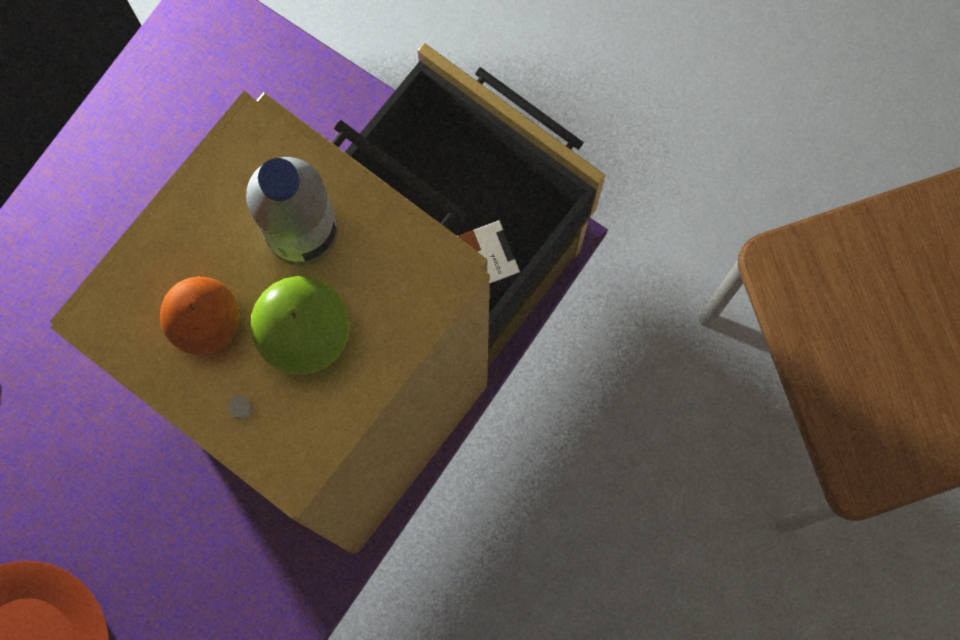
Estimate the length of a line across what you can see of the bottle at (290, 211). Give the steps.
Physical span ≈ 5.8 cm
Endpoints: (259, 227), (326, 194)
Apparent span = √((326 − 259)² + (227 − 194)²) = 75 px
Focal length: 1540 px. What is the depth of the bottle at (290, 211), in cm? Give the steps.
Depth = focal length × physical span ÷ apparent span = 1540 × 5.8 ÷ 75 = 119.1 cm
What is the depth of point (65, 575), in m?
1.822
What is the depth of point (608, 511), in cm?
263.4
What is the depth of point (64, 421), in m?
1.877
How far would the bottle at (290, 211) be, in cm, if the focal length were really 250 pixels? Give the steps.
Depth = focal length × physical span ÷ apparent span = 250 × 5.8 ÷ 75 = 19.3 cm
